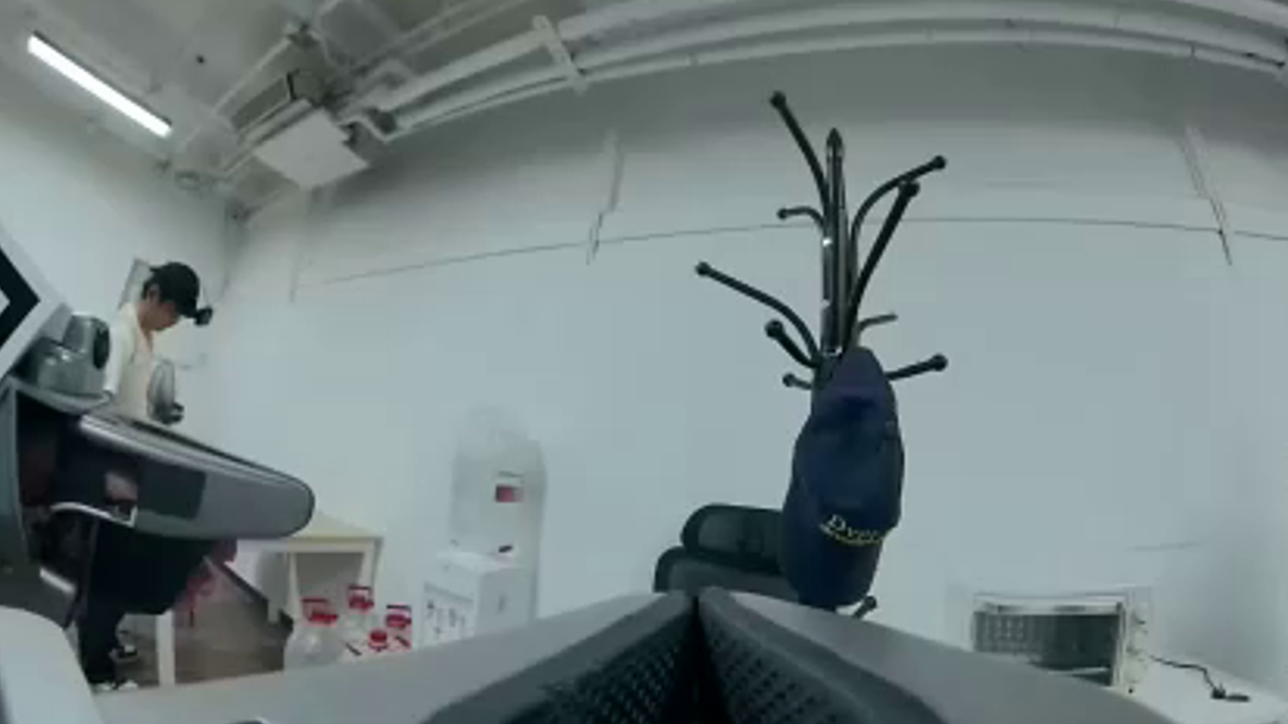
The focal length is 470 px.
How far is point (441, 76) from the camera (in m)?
1.940
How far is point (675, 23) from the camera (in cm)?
165.5
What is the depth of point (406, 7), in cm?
225.1
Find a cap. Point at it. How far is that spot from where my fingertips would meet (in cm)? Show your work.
Where the fingertips would meet: pixel (666, 571), depth ≈ 10.7 cm
Cap: pixel (843, 503), depth ≈ 45.5 cm
Forward = object depth − fingertip depth = 45.5 − 10.7 = 34.8 cm
Right of the fingertips ≈ 15.7 cm
Down from the fingertips ≈ 10.4 cm
Total distance = √(forward² + right² + down²) = √(34.8² + 15.7² + 10.4²) = 39.6 cm
